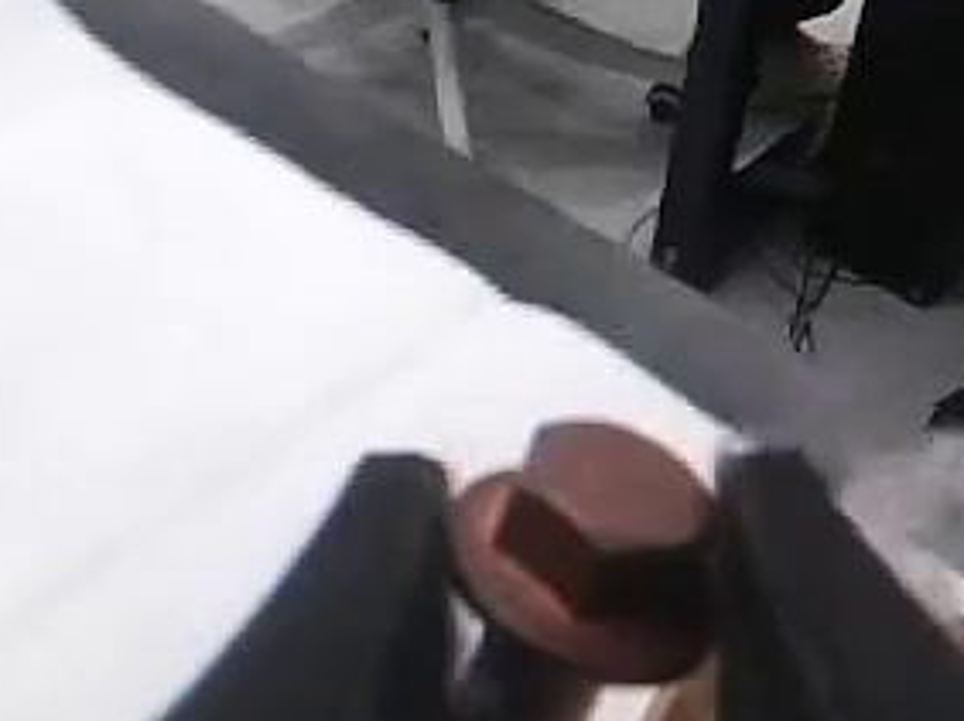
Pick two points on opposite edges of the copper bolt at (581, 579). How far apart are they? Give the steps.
Actual size ≈ 1.7 cm
Edge pixels: (581, 422), (581, 674)
Size in pixels = 674 - 422 = 252 px
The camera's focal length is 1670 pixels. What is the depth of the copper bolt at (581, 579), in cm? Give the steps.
Depth = focal length · actual size / size in pixels = 1670 · 1.7 / 252 = 11.3 cm
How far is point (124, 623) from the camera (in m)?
0.49
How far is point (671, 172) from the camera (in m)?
1.63
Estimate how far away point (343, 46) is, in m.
1.87
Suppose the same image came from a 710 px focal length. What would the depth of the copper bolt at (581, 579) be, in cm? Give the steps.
Depth = focal length · actual size / size in pixels = 710 · 1.7 / 252 = 4.8 cm
